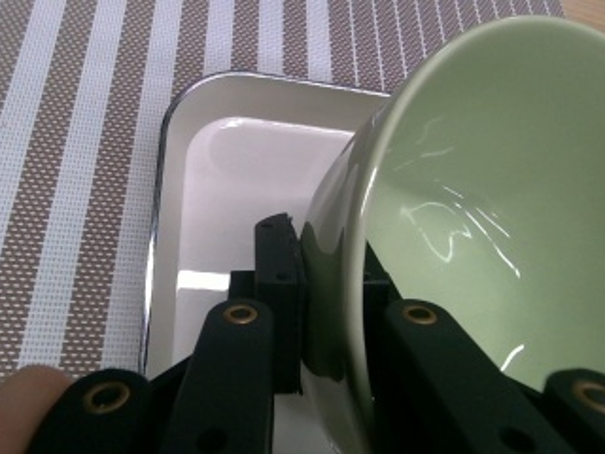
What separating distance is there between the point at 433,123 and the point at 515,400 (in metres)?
0.105

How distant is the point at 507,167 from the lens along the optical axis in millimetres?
165

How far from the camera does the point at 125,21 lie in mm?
162

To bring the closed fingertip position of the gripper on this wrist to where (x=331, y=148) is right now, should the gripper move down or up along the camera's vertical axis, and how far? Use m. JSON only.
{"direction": "up", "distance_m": 0.039}

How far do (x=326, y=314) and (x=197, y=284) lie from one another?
2.70 inches

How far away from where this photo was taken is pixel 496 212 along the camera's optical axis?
0.174 m

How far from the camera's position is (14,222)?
124 millimetres

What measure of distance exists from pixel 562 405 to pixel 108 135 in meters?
0.148

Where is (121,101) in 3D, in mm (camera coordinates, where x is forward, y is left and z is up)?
(150, 68, 48)

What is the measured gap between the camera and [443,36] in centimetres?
21.7

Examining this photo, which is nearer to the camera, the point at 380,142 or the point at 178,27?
the point at 380,142

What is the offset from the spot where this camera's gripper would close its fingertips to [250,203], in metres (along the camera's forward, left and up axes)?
(0.037, 0.019, 0.016)

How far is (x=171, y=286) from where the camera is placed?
129mm

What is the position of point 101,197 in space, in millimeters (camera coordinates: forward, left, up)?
(135, 69, 10)

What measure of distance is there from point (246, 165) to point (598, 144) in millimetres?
118

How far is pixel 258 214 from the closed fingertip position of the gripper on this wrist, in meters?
0.042

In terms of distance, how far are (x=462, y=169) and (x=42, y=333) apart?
0.159 metres

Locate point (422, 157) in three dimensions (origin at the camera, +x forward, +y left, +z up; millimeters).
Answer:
(160, -45, 26)

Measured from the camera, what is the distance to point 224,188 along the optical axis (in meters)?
0.149

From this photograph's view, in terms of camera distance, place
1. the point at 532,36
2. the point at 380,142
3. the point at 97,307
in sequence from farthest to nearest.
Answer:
the point at 97,307 → the point at 532,36 → the point at 380,142

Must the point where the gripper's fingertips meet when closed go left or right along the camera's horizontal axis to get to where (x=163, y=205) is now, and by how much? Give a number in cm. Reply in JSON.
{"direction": "left", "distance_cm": 4.5}

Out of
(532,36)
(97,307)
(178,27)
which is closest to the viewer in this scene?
(532,36)

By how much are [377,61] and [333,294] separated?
154 millimetres

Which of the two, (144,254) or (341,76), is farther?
(341,76)

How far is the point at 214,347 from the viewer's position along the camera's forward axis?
64 millimetres

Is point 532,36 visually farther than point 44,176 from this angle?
No

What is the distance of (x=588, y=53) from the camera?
110mm
